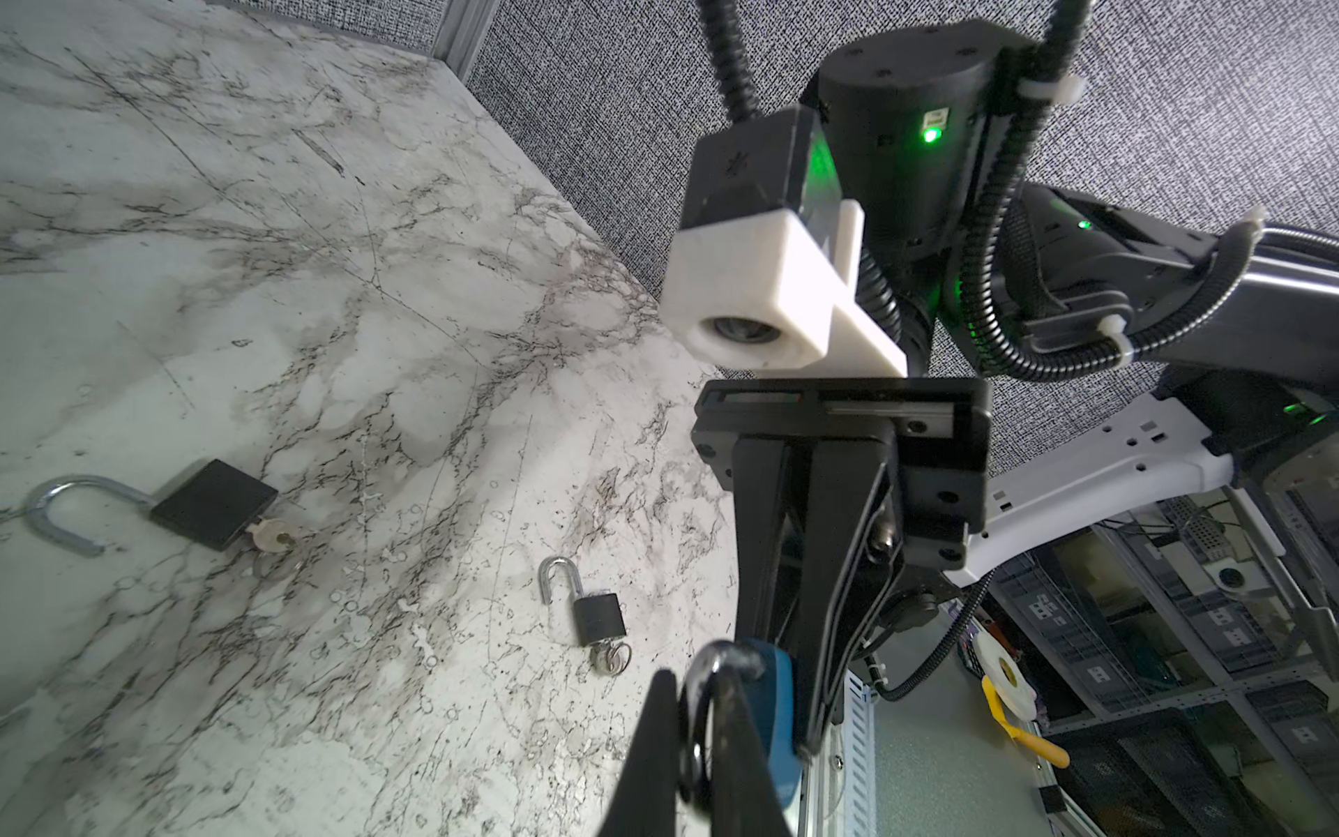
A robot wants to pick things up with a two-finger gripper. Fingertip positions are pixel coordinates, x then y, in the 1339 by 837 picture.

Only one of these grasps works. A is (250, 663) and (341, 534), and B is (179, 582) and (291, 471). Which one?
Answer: B

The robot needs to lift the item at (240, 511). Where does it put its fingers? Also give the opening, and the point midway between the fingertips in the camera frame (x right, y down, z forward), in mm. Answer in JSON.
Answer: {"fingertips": [[186, 572], [285, 477]], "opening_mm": 54, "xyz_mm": [-211, 39, 219]}

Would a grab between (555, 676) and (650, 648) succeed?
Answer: No

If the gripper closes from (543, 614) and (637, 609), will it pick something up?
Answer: Yes

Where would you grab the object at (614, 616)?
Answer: [[561, 624], [626, 614]]

